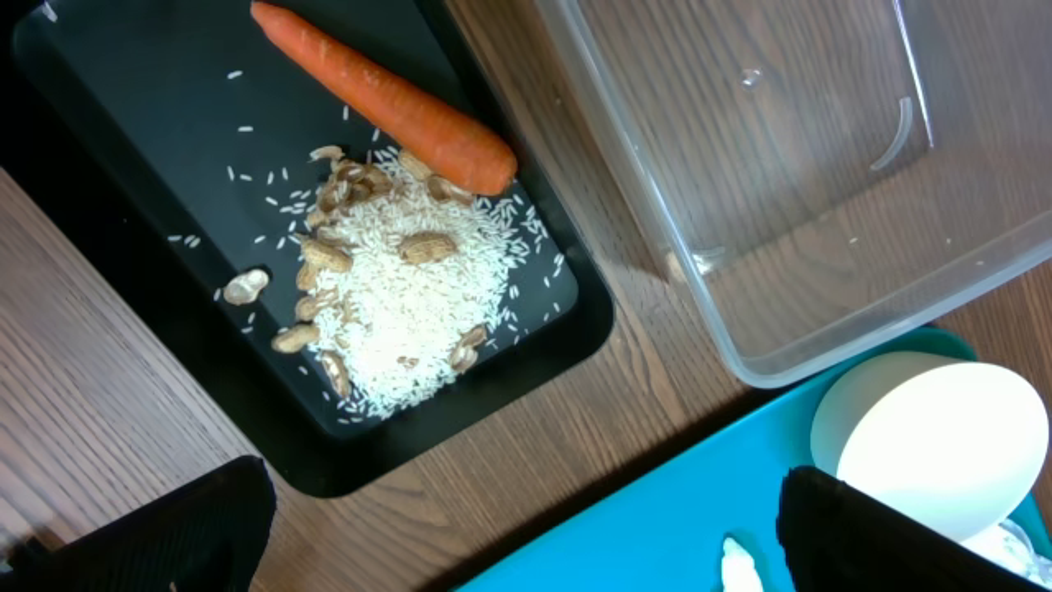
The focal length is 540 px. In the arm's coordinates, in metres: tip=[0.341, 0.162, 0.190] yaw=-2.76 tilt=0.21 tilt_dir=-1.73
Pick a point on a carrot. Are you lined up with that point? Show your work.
Carrot: pixel (466, 153)
Going straight down, the gripper lands at: (487, 262)
Gap right in the image ≈ -0.010 m
Gap up in the image ≈ 0.055 m
Image right, in the arm's axes = (cos(yaw), sin(yaw)) = (cos(-2.76), sin(-2.76)) = (-0.928, -0.372)
Image up, in the arm's axes = (-sin(yaw), cos(yaw)) = (0.372, -0.928)
Move = gap right · image right + gap up · image up = -0.010 · (-0.928, -0.372) + 0.055 · (0.372, -0.928) = (0.030, -0.047) m
New position = tip + move = (0.341, 0.162) + (0.030, -0.047) = (0.371, 0.115) m
Length of the move = √(0.030² + (-0.047)²) = 0.056 m
Lined up (within 0.02 m)? 0.056 ≥ 0.02, so no
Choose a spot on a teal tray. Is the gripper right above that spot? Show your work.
Teal tray: pixel (641, 543)
Going straight down, the gripper lands at: (487, 262)
Gap right in the image ≈ 0.099 m
Gap up in the image ≈ -0.188 m
Image right, in the arm's axes = (cos(yaw), sin(yaw)) = (cos(-2.76), sin(-2.76)) = (-0.928, -0.372)
Image up, in the arm's axes = (-sin(yaw), cos(yaw)) = (0.372, -0.928)
Move = gap right · image right + gap up · image up = 0.099 · (-0.928, -0.372) + (-0.188) · (0.372, -0.928) = (-0.162, 0.138) m
New position = tip + move = (0.341, 0.162) + (-0.162, 0.138) = (0.179, 0.300) m
Length of the move = √((-0.162)² + 0.138²) = 0.213 m
Lined up (within 0.02 m)? 0.213 ≥ 0.02, so no
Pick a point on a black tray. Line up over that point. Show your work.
Black tray: pixel (125, 64)
Going straight down, the gripper lands at: (487, 262)
Gap right in the image ≈ -0.164 m
Gap up in the image ≈ 0.092 m
Image right, in the arm's axes = (cos(yaw), sin(yaw)) = (cos(-2.76), sin(-2.76)) = (-0.928, -0.372)
Image up, in the arm's axes = (-sin(yaw), cos(yaw)) = (0.372, -0.928)
Move = gap right · image right + gap up · image up = -0.164 · (-0.928, -0.372) + 0.092 · (0.372, -0.928) = (0.186, -0.024) m
New position = tip + move = (0.341, 0.162) + (0.186, -0.024) = (0.527, 0.138) m
Length of the move = √(0.186² + (-0.024)²) = 0.188 m
Lined up to begin with (within 0.02 m)? 0.188 ≥ 0.02, so no
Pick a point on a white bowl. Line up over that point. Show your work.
White bowl: pixel (929, 428)
Going straight down, the gripper lands at: (487, 262)
Gap right in the image ≈ 0.235 m
Gap up in the image ≈ -0.085 m
Image right, in the arm's axes = (cos(yaw), sin(yaw)) = (cos(-2.76), sin(-2.76)) = (-0.928, -0.372)
Image up, in the arm's axes = (-sin(yaw), cos(yaw)) = (0.372, -0.928)
Move = gap right · image right + gap up · image up = 0.235 · (-0.928, -0.372) + (-0.085) · (0.372, -0.928) = (-0.250, -0.009) m
New position = tip + move = (0.341, 0.162) + (-0.250, -0.009) = (0.091, 0.153) m
Length of the move = √((-0.250)² + (-0.009)²) = 0.250 m
Lined up to begin with (within 0.02 m)? 0.250 ≥ 0.02, so no
